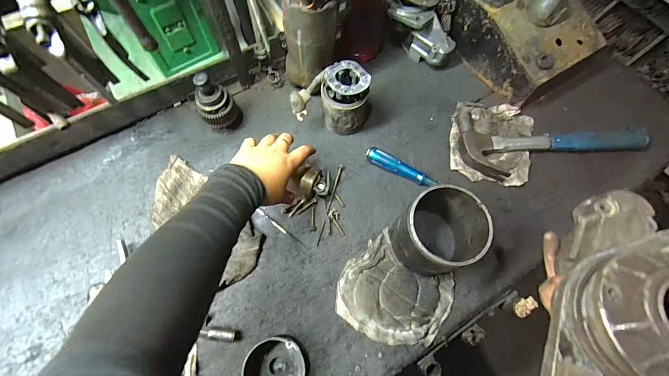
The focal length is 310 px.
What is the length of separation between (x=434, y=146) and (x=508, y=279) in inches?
9.95

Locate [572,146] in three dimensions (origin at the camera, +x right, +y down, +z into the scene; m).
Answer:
(0.421, -0.074, 0.551)

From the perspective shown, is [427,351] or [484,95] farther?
[484,95]

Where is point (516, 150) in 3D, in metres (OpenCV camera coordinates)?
(0.325, -0.067, 0.556)

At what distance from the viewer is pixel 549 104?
621mm

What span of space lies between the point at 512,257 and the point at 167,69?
2.434 ft

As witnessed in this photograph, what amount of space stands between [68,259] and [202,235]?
369 mm

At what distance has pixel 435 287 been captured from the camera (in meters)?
0.47

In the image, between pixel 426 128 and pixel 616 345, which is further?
pixel 426 128

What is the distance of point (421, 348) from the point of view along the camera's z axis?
444mm

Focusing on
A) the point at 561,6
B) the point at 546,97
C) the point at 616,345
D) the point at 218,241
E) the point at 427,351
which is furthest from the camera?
the point at 546,97

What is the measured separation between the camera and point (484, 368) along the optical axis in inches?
45.99

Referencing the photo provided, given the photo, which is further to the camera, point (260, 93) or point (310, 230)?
point (260, 93)

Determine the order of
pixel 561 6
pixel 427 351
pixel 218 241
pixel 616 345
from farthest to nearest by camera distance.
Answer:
pixel 561 6
pixel 427 351
pixel 218 241
pixel 616 345

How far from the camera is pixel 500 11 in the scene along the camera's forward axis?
1.794 feet

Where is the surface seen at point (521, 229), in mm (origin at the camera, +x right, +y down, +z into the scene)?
(314, 69, 520)

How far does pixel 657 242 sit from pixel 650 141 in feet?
1.62

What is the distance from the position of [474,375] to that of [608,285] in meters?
1.22

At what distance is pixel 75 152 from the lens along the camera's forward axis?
566mm

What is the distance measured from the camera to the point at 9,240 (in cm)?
49.7

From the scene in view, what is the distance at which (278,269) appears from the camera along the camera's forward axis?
0.48 metres

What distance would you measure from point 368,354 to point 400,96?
0.46 meters

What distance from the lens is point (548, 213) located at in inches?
21.29
